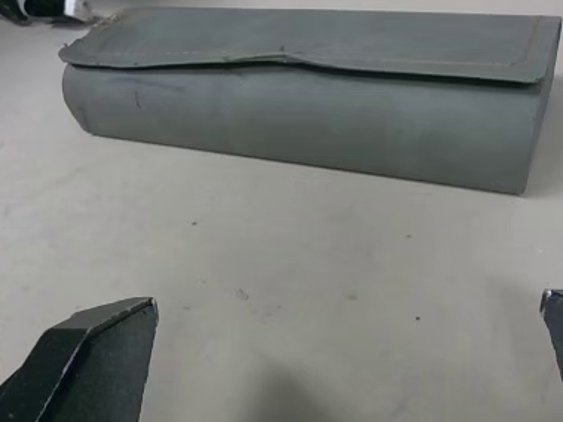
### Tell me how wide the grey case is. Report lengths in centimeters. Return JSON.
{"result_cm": 4.7}

